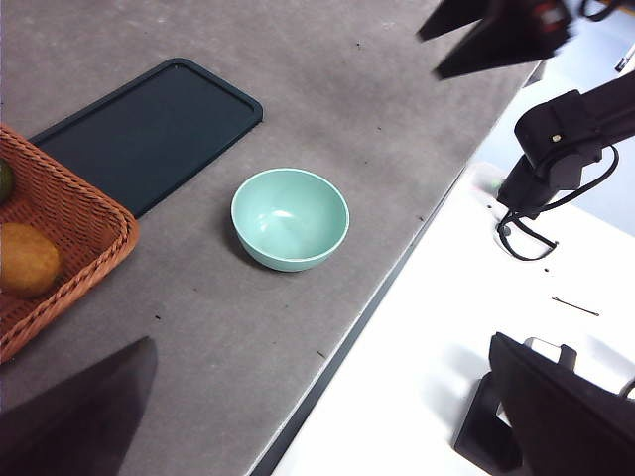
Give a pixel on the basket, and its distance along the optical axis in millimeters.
(70, 239), 446 mm
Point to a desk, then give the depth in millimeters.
(376, 119), 645 mm
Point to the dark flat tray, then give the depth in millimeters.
(148, 131), 553 mm
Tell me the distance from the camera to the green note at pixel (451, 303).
not in view
